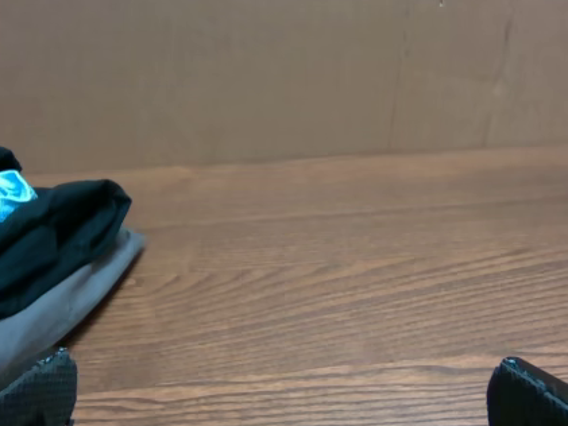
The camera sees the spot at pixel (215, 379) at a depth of 297 mm.
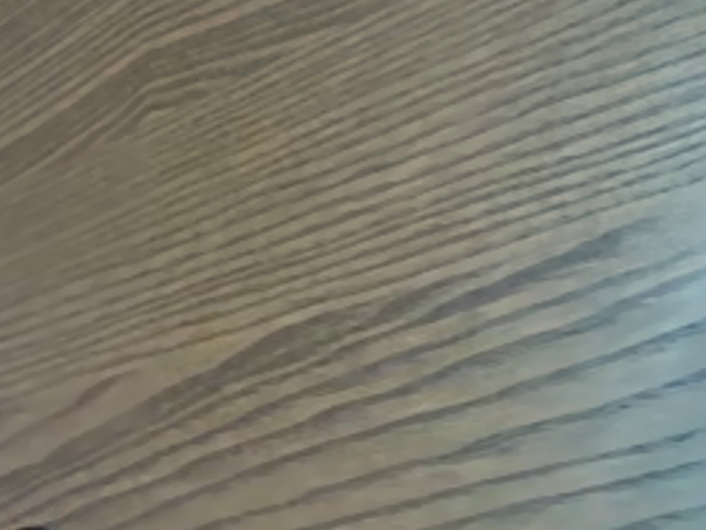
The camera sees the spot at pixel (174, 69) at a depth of 315 mm.
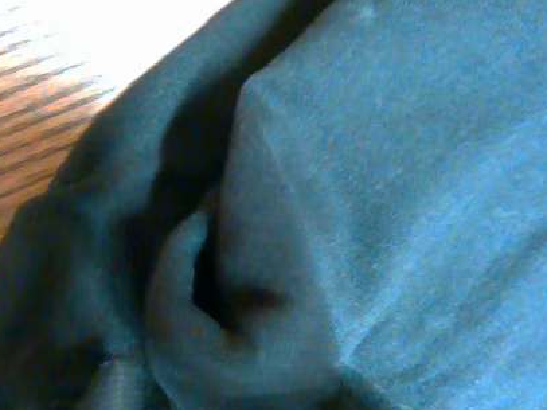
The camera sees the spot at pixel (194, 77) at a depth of 122 mm.
